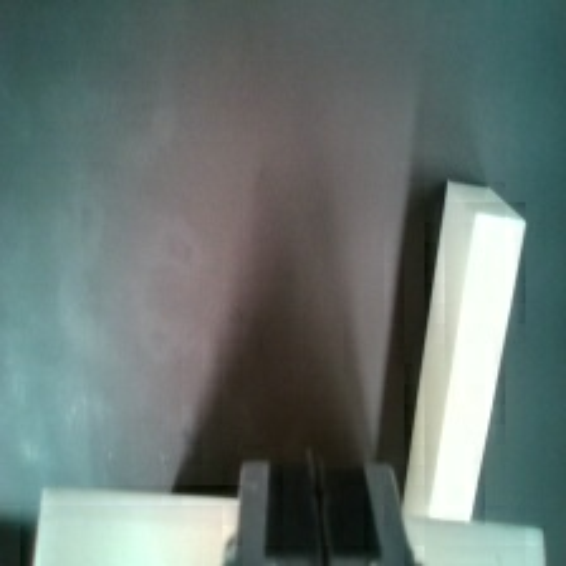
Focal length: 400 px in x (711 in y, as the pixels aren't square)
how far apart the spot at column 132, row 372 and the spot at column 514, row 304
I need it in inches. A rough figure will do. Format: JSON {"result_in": 8}
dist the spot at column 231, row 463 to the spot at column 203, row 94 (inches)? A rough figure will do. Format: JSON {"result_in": 4}
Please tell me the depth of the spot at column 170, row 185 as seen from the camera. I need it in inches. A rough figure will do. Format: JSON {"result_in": 7}
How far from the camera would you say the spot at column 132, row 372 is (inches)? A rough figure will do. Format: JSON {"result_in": 8}
